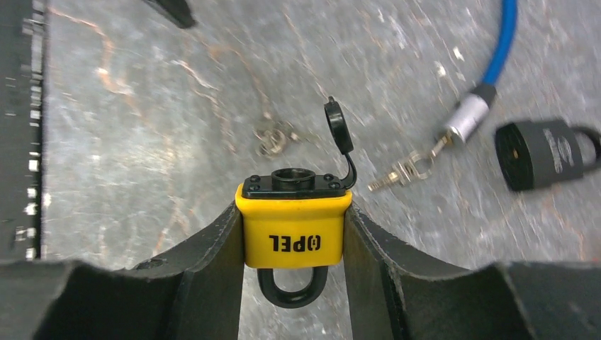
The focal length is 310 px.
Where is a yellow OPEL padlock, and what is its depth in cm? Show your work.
Pixel: (293, 202)
Endpoints: (238, 189), (347, 209)
Size in the image = sqrt((347 - 238)^2 + (209 - 189)^2) = 111 px
Actual size: about 4.6 cm
Distance = focal length * actual size / size in the image = 310 * 4.6 / 111 = 12.8 cm
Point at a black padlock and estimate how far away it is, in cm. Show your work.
Pixel: (539, 154)
Endpoints: (545, 120), (554, 183)
Size in the image = sqrt((554 - 545)^2 + (183 - 120)^2) = 64 px
Actual size: about 5.0 cm
Distance = focal length * actual size / size in the image = 310 * 5.0 / 64 = 24.2 cm
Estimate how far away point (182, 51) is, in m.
0.26
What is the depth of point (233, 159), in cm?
24.1
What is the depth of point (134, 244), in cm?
22.3
